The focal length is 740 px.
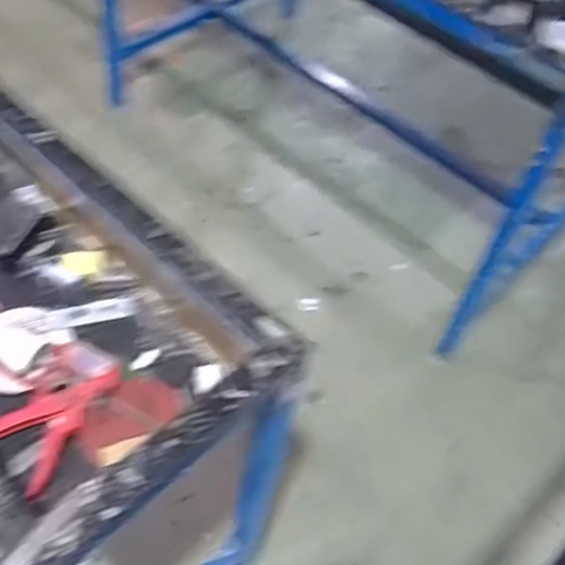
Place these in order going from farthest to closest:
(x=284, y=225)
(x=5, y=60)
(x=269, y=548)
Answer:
(x=5, y=60) > (x=284, y=225) > (x=269, y=548)

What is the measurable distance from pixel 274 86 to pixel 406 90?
407 mm

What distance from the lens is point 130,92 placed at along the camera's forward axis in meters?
2.327

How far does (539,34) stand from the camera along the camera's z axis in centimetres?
134.7

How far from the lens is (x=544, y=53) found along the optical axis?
1.213 metres

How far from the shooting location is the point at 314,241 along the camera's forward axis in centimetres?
195.8

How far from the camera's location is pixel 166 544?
5.379 feet

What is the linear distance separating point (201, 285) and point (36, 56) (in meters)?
1.826

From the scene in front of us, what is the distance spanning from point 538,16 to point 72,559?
118.8 centimetres

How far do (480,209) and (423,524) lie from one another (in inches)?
33.61

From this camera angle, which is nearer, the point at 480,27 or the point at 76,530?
the point at 76,530

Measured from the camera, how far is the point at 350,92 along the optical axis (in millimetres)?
2176

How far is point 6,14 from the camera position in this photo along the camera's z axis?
93.82 inches

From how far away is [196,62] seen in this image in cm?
237.3

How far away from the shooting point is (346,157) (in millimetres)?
2217

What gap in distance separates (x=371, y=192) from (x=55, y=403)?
1525 mm

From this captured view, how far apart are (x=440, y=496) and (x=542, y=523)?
211mm

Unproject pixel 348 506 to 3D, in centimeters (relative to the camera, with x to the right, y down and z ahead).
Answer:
(13.4, 45.8, 151.4)

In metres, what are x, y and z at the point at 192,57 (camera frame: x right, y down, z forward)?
(-0.292, -0.720, 2.373)

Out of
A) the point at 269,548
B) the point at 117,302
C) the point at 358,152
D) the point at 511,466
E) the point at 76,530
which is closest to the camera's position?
the point at 76,530

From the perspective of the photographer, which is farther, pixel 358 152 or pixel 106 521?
pixel 358 152

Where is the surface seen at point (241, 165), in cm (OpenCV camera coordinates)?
(-12.4, -34.7, 219.1)

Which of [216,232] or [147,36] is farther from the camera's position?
[147,36]
